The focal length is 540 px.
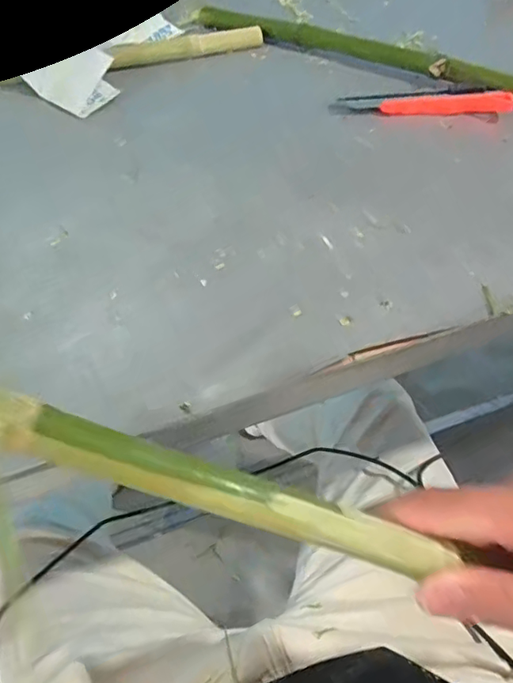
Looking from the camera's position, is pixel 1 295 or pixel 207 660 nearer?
pixel 1 295

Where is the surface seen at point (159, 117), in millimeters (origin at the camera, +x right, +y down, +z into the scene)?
(-90, -208, 500)

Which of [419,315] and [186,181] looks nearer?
[419,315]

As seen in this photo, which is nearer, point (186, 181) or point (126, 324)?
point (126, 324)

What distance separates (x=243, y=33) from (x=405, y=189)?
30.2 centimetres

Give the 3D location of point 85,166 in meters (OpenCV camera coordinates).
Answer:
(-0.141, -0.145, 0.444)

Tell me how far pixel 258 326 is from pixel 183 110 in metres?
0.285

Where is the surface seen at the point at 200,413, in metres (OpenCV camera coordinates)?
(-0.030, 0.038, 0.286)

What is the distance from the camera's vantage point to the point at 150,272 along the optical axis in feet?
1.186

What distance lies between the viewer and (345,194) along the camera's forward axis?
40.4cm

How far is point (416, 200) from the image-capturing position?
0.397 metres

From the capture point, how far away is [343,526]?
0.666 feet

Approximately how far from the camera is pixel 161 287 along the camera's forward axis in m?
0.352

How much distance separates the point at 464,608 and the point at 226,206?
0.985ft

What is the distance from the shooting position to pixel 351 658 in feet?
1.231

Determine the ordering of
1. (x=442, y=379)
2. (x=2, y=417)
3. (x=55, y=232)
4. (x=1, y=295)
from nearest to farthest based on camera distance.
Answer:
(x=2, y=417) → (x=1, y=295) → (x=55, y=232) → (x=442, y=379)

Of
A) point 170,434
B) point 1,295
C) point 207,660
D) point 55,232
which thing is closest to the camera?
point 170,434

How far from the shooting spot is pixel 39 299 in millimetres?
350

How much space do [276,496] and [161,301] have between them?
181mm

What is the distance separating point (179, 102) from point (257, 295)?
275 millimetres

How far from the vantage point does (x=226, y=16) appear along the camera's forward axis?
0.624 metres

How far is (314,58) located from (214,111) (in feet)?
0.463

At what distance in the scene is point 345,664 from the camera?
37.2 centimetres
